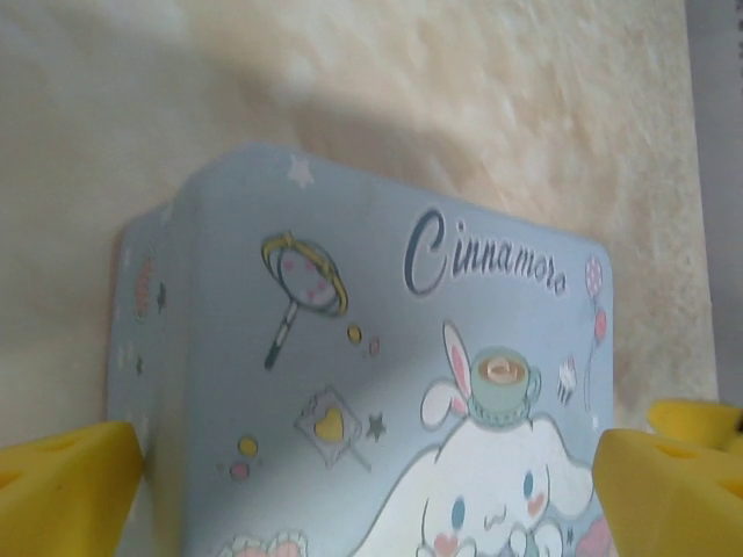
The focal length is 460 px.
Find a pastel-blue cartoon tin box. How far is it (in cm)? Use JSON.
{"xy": [360, 362], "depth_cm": 9.9}
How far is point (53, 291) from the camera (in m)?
0.126
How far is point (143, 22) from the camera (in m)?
0.144
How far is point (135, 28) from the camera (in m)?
0.142
